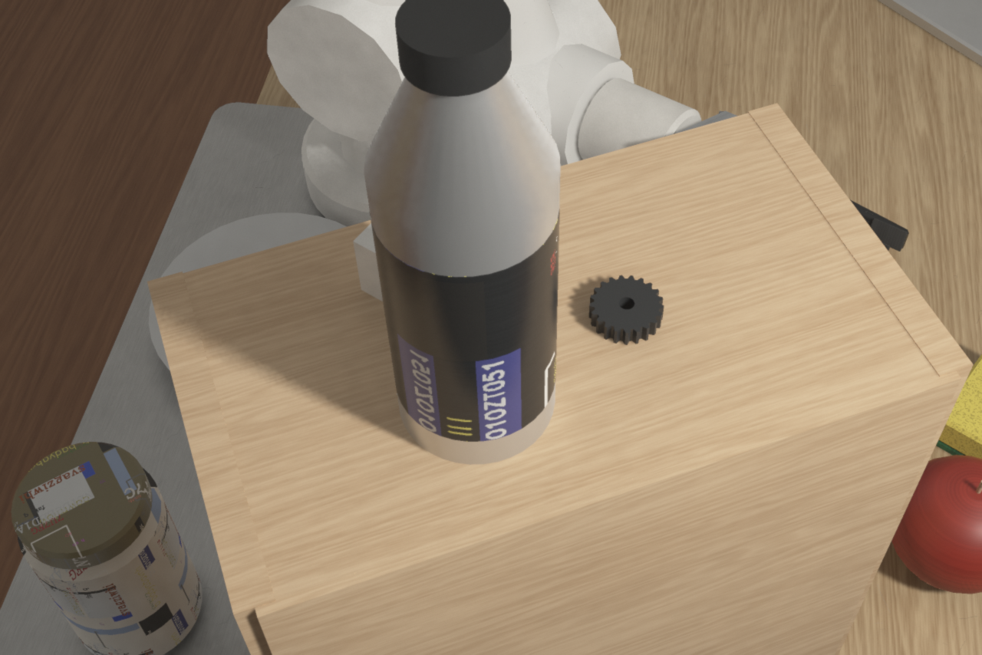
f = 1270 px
(1) Looking at this photo, what's the depth of the bottle at x=466, y=236? Round it. Don't use digits.
Solution: thirty-five centimetres
(2) How far does the camera sit from the gear at x=626, y=310? Round it. Don't use digits.
Solution: forty-eight centimetres
(3) Need depth of the jar at x=107, y=550 from the camera. Round it. Don't use digits.
Solution: sixty-two centimetres
(4) How far is the spot at x=812, y=317 from where the picture was taken? Round it. Don't use digits.
Solution: forty-eight centimetres
(5) how far is it the gear at x=626, y=310 to the jar at x=107, y=550
Round it. Don't use digits.
Solution: thirty centimetres
(6) distance the spot at x=812, y=317 and the bottle at x=466, y=236
Round it. Don't use digits.
Solution: eighteen centimetres
(7) Work out how far the spot at x=633, y=59 is from the camera's viewpoint. Round it. Don't use digits.
Solution: one hundred one centimetres
